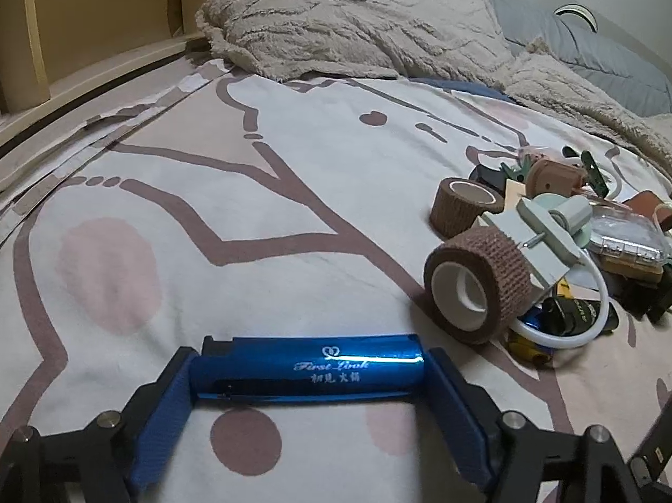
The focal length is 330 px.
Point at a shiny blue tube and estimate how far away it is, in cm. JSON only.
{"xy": [345, 368], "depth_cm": 10.3}
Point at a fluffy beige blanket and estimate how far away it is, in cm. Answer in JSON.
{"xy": [372, 22], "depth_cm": 41.0}
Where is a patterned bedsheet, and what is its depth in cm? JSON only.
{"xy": [253, 206], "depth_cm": 16.3}
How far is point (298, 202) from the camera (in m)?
0.17
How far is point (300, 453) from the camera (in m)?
0.09
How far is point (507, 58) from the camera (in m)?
0.51
